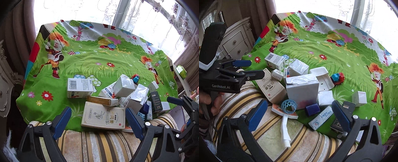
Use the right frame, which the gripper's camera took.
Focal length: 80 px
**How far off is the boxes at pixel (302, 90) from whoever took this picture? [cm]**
Measured from the camera, the boxes at pixel (302, 90) are 14.9 cm away.

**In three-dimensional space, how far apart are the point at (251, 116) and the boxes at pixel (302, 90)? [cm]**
The actual distance between the point at (251, 116) and the boxes at pixel (302, 90) is close to 10.4 cm.

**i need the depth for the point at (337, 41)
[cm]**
The point at (337, 41) is at a depth of 39.6 cm.

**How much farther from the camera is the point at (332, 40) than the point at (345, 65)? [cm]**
The depth offset of the point at (332, 40) relative to the point at (345, 65) is 10.9 cm.

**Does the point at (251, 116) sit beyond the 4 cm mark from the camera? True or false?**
true

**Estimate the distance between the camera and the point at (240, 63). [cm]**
The camera is separated from the point at (240, 63) by 16.3 cm.

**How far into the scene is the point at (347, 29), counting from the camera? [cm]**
From the viewpoint of this photo, the point at (347, 29) is 37.3 cm away.

